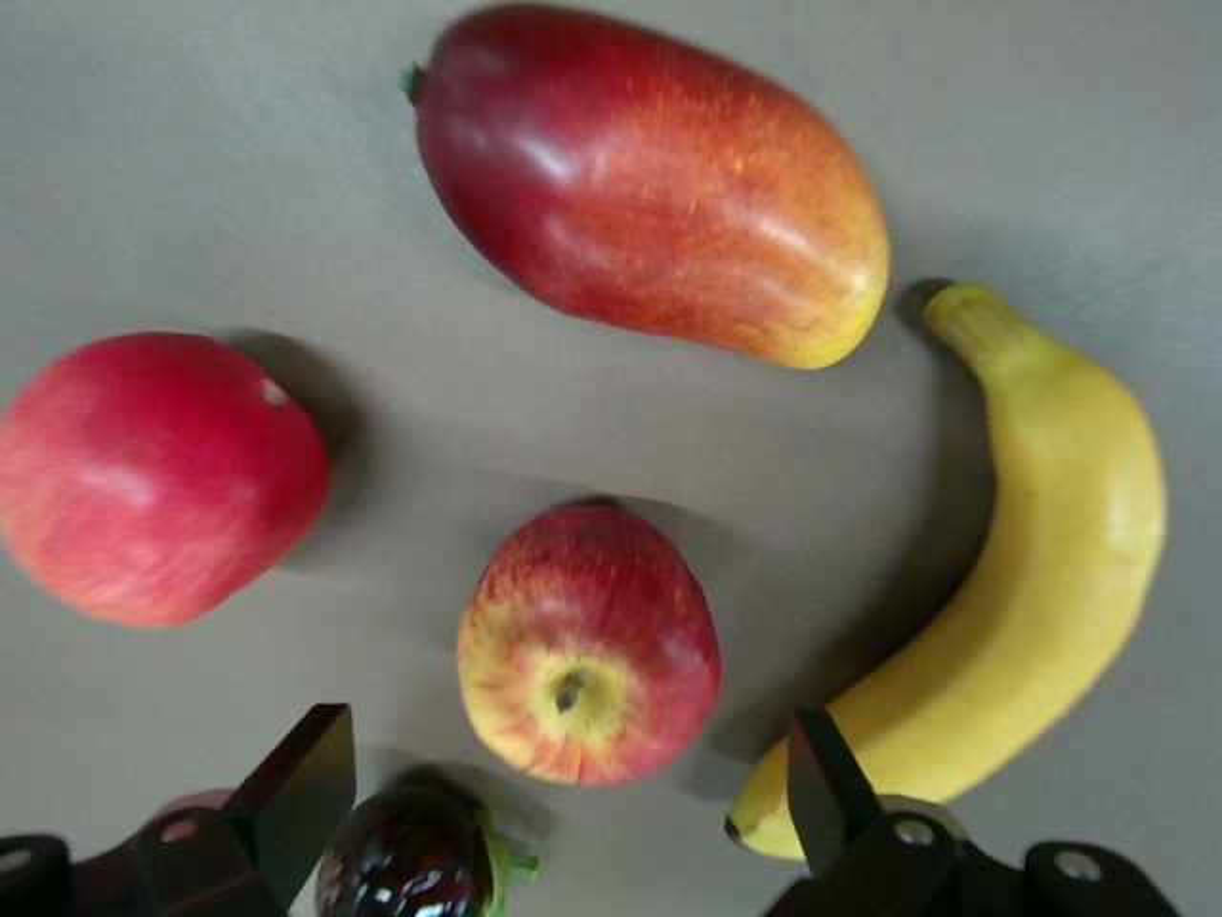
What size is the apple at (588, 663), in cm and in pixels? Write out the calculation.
Physical size ≈ 7.6 cm
Edge pixels: (550, 511), (618, 781)
Size in pixels = √((618 − 550)² + (781 − 511)²) = 278 px
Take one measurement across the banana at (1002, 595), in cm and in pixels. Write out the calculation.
Physical size ≈ 13.6 cm
Edge pixels: (955, 795), (1063, 344)
Size in pixels = √((1063 − 955)² + (795 − 344)²) = 464 px
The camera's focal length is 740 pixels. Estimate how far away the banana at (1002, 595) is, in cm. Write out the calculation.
Distance from the camera = focal length × physical size ÷ size in pixels = 740 × 13.6 ÷ 464 = 21.7 cm
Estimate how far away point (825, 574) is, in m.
0.242
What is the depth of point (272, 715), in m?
0.273
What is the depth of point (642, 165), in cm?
15.5
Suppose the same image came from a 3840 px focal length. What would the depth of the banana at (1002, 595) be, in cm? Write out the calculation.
Distance from the camera = focal length × physical size ÷ size in pixels = 3840 × 13.6 ÷ 464 = 112.6 cm
